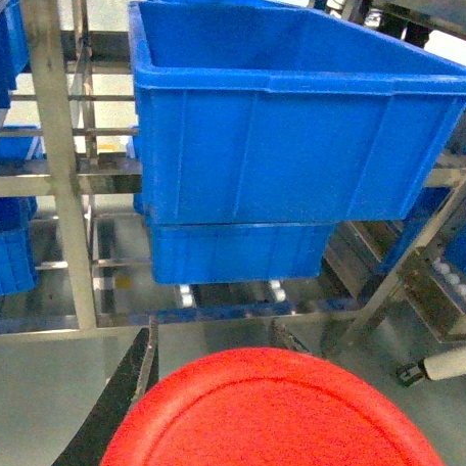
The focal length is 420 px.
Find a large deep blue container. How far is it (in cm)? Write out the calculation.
Location: (197, 253)
Endpoints: (152, 255), (322, 253)
Apparent span = sqrt((322 - 152)^2 + (255 - 253)^2) = 170 px
Real span: about 39.5 cm
Distance from the camera = focal length * real span / apparent span = 420 * 39.5 / 170 = 97.6 cm
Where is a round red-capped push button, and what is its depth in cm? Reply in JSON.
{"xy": [244, 417], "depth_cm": 6.3}
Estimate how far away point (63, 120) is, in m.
0.506
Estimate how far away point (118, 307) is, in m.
1.212
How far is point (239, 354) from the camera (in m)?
0.069
